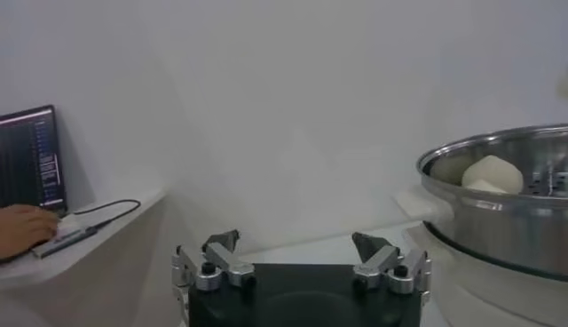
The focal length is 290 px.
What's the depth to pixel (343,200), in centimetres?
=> Approximately 67.0 cm.
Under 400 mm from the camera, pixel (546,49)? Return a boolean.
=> False
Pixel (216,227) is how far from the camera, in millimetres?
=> Depth: 691 mm.
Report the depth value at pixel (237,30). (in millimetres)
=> Close to 596 mm.
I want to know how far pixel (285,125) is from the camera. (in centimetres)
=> Maybe 63.6 cm.
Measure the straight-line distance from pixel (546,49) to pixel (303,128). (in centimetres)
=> Looks like 51.0 cm.
